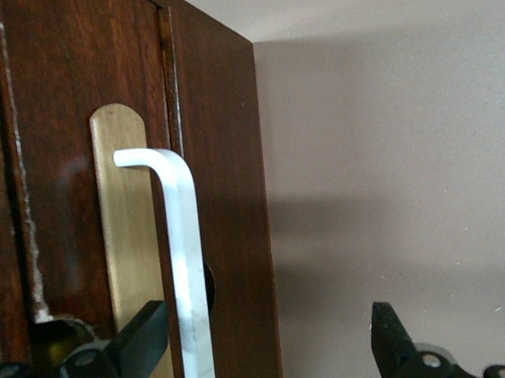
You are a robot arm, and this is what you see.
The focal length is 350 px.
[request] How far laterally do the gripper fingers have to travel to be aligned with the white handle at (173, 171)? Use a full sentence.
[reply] Seen from the wrist camera, the white handle at (173, 171) is offset from the fingertips by 3.7 cm left.
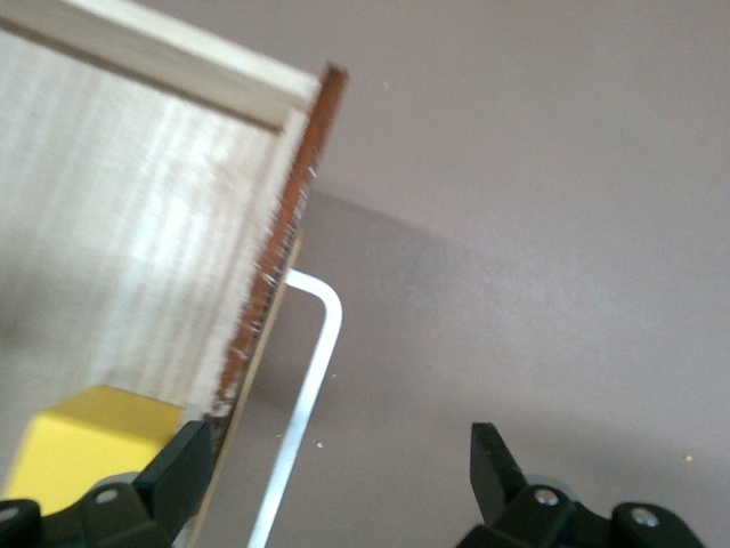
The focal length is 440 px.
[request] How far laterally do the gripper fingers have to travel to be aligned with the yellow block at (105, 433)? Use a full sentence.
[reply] Seen from the wrist camera, the yellow block at (105, 433) is offset from the fingertips by 9.9 cm left.
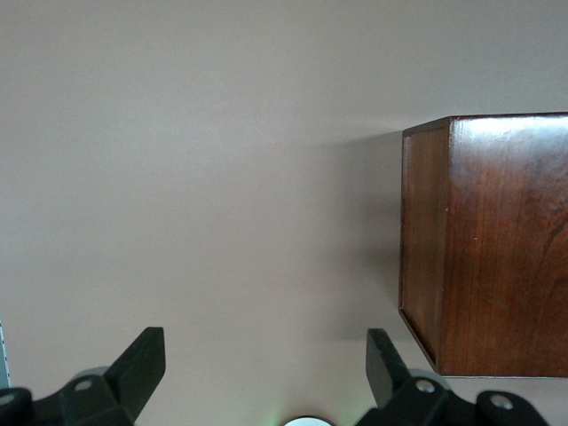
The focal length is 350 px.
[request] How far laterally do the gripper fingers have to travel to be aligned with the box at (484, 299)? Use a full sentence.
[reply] Seen from the wrist camera, the box at (484, 299) is offset from the fingertips by 26.4 cm right.
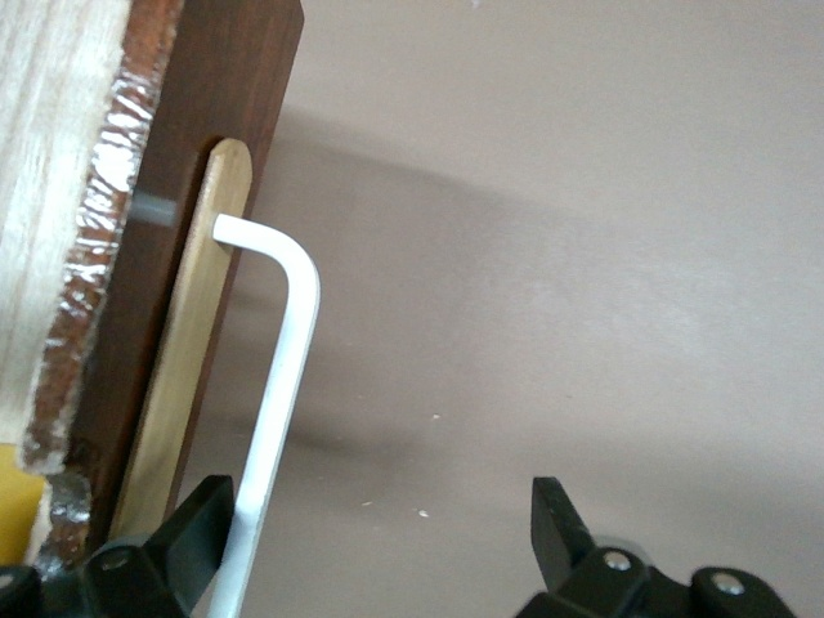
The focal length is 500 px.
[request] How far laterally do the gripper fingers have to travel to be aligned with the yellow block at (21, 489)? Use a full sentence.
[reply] Seen from the wrist camera, the yellow block at (21, 489) is offset from the fingertips by 11.5 cm left.
